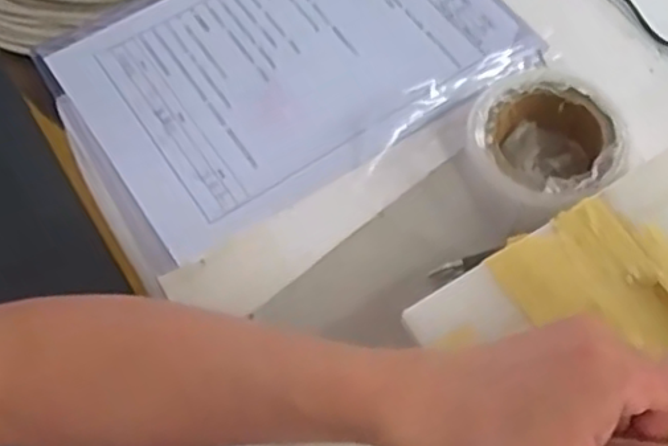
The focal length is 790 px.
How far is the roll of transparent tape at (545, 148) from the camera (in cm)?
51.9
